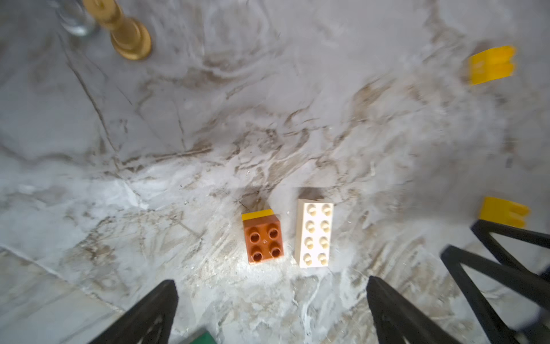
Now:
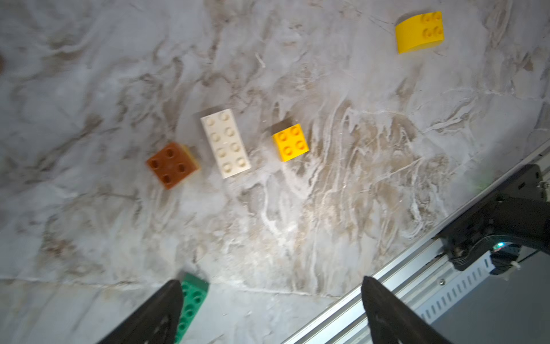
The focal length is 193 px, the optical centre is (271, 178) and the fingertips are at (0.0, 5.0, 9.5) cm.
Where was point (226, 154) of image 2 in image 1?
[313, 245]
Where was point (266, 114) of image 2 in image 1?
[353, 217]
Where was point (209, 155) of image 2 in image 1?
[289, 230]
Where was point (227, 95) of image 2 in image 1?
[330, 183]
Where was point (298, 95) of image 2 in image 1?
[387, 213]
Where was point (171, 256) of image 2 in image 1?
[201, 309]
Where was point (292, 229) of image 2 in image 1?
[322, 332]
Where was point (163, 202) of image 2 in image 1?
[223, 254]
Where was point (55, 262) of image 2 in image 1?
[85, 264]
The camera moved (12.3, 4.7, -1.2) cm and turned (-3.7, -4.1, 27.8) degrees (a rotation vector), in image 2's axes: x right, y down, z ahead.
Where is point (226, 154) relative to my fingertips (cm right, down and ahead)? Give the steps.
In image 1: (313, 245)
Lens distortion: small
Without the rotation = (313, 245) rotated by (3.7, 4.1, -27.8) degrees = (350, 203)
Parallax in x = 350 - 226 = 124 px
Pixels from centre = 350 - 271 = 79 px
Depth = (focal length * move right - pixels from centre * move ahead) / parallax = (193 * 12.3 - 79 * (-1.2)) / 124 = (2373.9 - (-94.8)) / 124 = 2468.7 / 124 = 19.9 cm
Right of the camera = (x - centre x) * depth / focal length = (226 - 271) * 19.9 / 193 = -4.6 cm
Down from the camera = (y - centre y) * depth / focal length = (154 - 178) * 19.9 / 193 = -2.5 cm
Offset = (right, down, depth) - fingertips = (-4.6, -2.5, 19.9) - (0.0, 5.0, 9.5) = (-4.6, -7.5, 10.4) cm
Between the fingers? no
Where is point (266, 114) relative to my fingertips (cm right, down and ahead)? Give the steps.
In image 1: (353, 217)
Lens distortion: small
Without the rotation = (353, 217) rotated by (3.7, 4.1, -27.8) degrees = (375, 159)
Parallax in x = 375 - 266 = 109 px
Pixels from centre = 375 - 271 = 104 px
Depth = (focal length * move right - pixels from centre * move ahead) / parallax = (193 * 12.3 - 104 * (-1.2)) / 109 = (2373.9 - (-124.8)) / 109 = 2498.7 / 109 = 22.9 cm
Right of the camera ~ -0.6 cm
Down from the camera ~ -7.1 cm
Offset = (right, down, depth) - fingertips = (-0.6, -7.1, 22.9) - (0.0, 5.0, 9.5) = (-0.6, -12.1, 13.4) cm
Between the fingers? no
